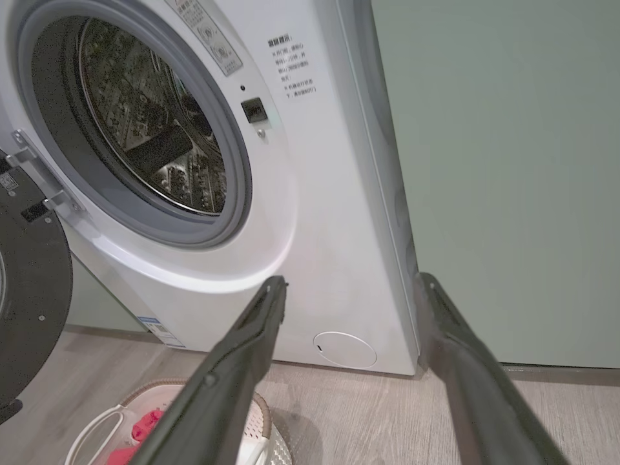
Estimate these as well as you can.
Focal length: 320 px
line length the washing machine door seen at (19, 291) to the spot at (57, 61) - 325 millimeters
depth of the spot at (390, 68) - 243 millimeters
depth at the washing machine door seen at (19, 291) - 486 millimeters
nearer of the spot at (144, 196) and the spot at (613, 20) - The spot at (613, 20)
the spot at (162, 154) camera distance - 633 millimeters
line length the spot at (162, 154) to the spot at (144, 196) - 111 millimeters
